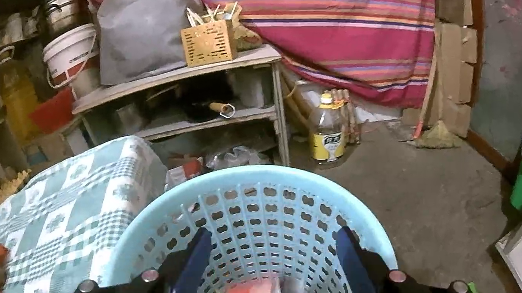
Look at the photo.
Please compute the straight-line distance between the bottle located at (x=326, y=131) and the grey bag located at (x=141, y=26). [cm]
84.6 centimeters
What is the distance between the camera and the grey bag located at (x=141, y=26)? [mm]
589 millimeters
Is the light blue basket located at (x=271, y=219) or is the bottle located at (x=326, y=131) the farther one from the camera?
the bottle
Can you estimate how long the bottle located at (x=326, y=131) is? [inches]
13.0 inches
